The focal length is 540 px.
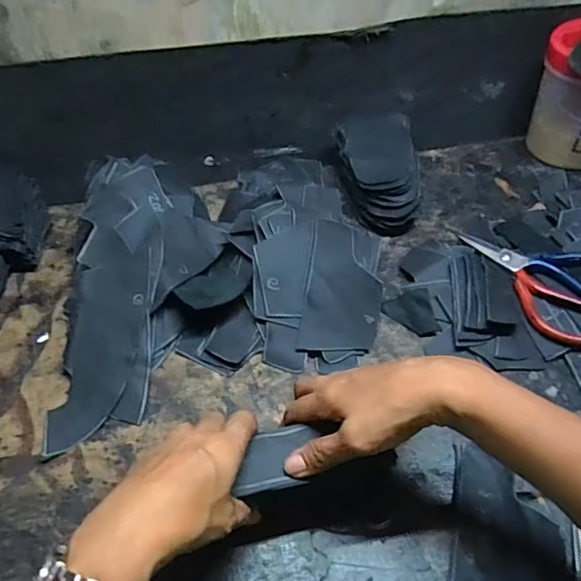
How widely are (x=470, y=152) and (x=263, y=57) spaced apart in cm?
29.7

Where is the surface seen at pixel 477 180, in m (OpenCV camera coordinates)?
(0.237, -0.138, 0.685)

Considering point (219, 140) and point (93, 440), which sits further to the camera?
point (219, 140)

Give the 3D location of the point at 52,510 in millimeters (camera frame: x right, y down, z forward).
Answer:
(-186, 172, 409)

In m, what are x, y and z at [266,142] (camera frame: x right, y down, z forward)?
(-0.032, -0.197, 0.735)

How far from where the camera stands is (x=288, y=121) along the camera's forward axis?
71.1 cm

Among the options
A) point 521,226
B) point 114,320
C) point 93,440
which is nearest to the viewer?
point 93,440

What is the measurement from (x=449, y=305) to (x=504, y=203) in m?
0.208

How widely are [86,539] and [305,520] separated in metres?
0.176

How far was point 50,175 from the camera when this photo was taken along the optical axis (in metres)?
0.698

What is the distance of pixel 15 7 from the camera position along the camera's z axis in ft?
1.936

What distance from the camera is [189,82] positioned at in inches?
26.54

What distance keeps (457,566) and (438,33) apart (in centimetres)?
58.3

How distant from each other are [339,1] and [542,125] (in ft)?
0.946

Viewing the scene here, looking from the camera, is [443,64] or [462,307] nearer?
[462,307]

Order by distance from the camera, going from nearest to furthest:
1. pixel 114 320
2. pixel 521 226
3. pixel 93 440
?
pixel 93 440, pixel 114 320, pixel 521 226

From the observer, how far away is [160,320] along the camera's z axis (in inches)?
20.52

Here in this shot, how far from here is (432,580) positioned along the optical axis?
0.363 meters

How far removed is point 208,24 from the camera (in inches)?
24.79

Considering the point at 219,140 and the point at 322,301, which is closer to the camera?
the point at 322,301

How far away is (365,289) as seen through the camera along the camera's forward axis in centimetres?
52.1

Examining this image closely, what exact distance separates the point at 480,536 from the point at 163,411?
277 millimetres

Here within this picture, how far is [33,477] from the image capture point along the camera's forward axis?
0.429m
